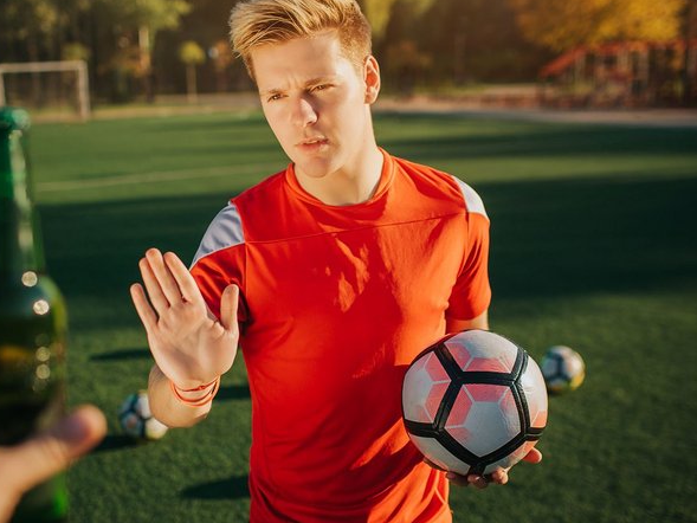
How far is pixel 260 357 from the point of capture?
237 cm

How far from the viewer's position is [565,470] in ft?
13.8

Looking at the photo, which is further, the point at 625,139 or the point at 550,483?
the point at 625,139

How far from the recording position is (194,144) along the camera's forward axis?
2335 centimetres

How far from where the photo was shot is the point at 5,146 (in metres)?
1.07

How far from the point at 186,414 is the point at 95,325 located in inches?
183

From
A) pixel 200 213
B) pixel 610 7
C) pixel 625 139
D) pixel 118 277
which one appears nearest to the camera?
pixel 118 277

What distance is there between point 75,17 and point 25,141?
54129 mm

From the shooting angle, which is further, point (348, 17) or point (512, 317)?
point (512, 317)

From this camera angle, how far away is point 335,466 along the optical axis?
233 cm

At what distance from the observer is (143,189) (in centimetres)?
1439

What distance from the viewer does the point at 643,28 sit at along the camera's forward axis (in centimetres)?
4628

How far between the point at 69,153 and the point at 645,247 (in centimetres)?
1729

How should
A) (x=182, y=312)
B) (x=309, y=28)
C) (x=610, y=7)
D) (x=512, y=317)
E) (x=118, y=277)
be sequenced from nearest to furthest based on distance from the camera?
1. (x=182, y=312)
2. (x=309, y=28)
3. (x=512, y=317)
4. (x=118, y=277)
5. (x=610, y=7)

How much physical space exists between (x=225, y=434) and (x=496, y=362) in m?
2.60

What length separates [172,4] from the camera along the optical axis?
2145 inches

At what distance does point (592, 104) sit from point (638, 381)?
117ft

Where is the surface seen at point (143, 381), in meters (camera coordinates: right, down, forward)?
(-1.51, 0.89, 5.40)

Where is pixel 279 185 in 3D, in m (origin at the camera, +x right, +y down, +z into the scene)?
(-0.23, -0.26, 2.48)

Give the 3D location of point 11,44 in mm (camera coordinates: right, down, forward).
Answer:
(-21255, -13686, 45777)

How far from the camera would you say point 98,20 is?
51.4 meters

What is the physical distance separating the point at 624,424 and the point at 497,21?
247 ft

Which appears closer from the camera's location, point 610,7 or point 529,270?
point 529,270
